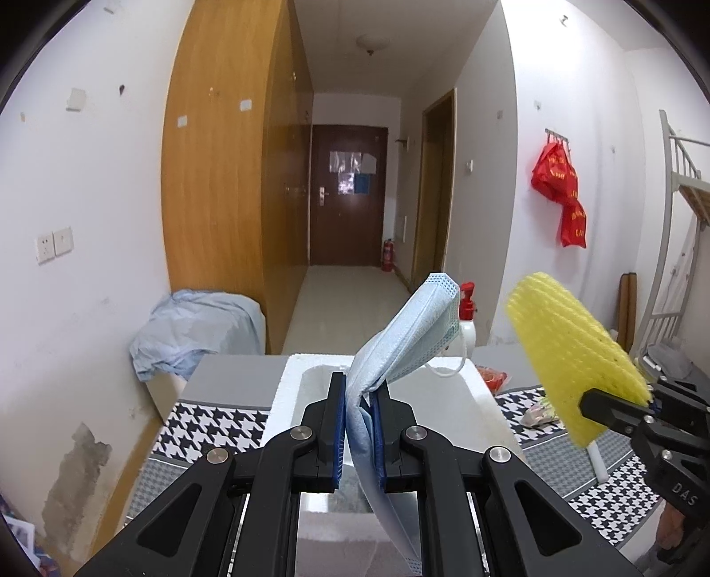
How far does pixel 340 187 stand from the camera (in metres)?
3.51

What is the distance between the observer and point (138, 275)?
38.89 inches

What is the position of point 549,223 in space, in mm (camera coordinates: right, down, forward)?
(1093, -483, 1224)

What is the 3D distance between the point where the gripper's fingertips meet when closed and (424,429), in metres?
0.05

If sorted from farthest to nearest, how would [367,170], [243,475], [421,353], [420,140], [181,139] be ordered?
[367,170]
[420,140]
[181,139]
[421,353]
[243,475]

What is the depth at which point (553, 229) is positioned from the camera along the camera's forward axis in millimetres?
1238

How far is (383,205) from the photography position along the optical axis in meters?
3.66

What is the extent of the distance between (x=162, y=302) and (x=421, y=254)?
2426mm

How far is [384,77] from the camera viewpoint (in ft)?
7.75

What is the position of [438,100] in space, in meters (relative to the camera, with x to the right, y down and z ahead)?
(0.724, -1.864, 1.847)

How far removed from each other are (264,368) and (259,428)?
6.02 inches

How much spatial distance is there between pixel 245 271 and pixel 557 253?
1786mm

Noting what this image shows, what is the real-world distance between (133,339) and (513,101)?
2263mm

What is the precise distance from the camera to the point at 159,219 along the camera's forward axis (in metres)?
1.11

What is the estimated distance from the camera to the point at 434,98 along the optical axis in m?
1.98

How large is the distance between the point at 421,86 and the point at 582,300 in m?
2.70

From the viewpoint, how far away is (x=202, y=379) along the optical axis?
43.8 centimetres

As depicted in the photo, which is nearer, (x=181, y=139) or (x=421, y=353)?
(x=421, y=353)

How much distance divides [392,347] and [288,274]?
214.9 centimetres

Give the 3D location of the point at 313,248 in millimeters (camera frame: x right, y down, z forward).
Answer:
(-632, -860, 3810)

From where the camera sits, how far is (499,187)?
4.207 feet

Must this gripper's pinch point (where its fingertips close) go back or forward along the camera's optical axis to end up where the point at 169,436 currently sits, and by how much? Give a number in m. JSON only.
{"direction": "forward", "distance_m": 0.175}

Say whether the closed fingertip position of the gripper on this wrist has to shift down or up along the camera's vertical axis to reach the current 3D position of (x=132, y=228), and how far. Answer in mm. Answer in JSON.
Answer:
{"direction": "up", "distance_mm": 401}

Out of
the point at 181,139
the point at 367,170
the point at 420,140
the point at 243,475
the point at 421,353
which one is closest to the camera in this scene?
the point at 243,475

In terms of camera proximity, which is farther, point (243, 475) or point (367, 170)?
point (367, 170)

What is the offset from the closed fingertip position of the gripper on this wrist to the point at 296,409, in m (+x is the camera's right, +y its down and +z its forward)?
(-0.046, 0.041, 0.062)

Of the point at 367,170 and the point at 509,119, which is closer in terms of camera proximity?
the point at 509,119
